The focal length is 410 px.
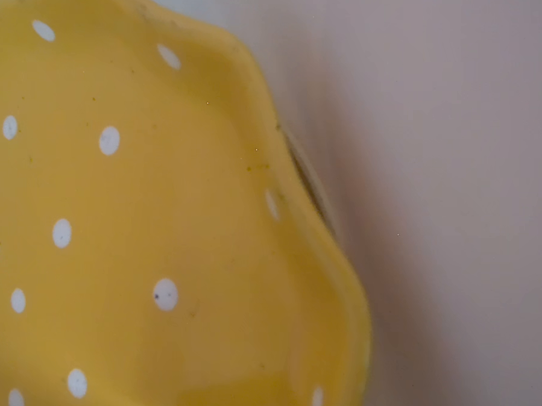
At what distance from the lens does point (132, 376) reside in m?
0.133

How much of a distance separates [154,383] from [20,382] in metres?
0.052

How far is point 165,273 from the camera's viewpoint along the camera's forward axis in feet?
0.437

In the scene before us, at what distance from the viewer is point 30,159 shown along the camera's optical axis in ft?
0.456

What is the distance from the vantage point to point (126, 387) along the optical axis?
0.132m

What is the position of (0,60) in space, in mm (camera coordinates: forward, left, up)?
(140, 99, 49)

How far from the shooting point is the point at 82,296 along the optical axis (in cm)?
13.5

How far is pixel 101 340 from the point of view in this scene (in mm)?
134

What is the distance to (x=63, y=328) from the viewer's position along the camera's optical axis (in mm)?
134

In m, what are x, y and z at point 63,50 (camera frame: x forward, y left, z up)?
(0.138, 0.073, 0.050)

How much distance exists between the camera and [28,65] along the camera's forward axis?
14.0 centimetres

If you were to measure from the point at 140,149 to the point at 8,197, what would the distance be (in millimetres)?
54

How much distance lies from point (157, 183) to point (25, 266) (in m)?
0.058

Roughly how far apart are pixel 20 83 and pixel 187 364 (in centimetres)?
11.2

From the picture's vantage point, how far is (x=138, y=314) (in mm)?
133

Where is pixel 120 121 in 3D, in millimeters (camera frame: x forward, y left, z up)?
(136, 52, 26)
